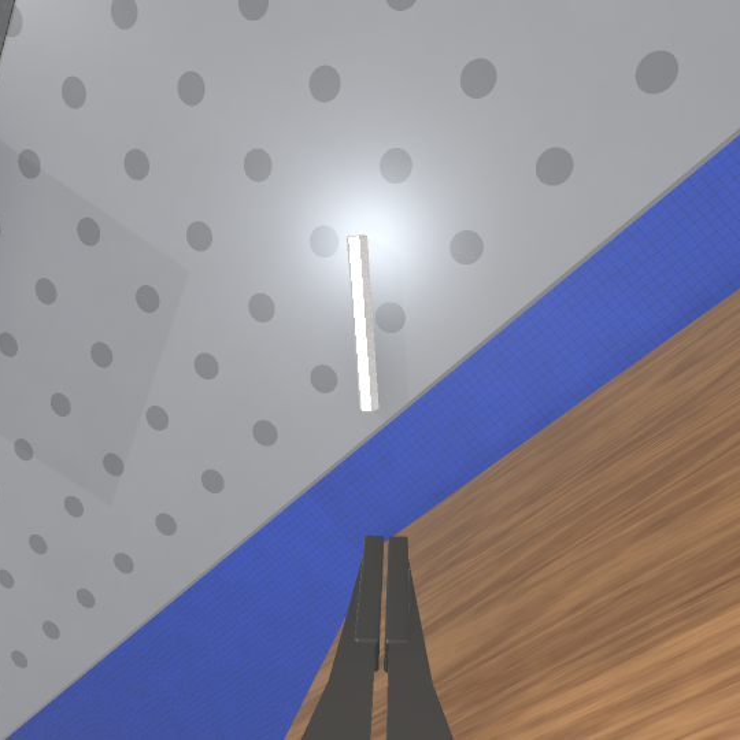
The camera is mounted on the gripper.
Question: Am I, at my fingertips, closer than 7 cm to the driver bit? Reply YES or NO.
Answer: NO.

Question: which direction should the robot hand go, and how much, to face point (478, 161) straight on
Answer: Right 3.5 cm; up 10.2 cm.

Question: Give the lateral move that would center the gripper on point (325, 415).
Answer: Left 3.2 cm.

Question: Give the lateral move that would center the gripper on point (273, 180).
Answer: Left 5.3 cm.

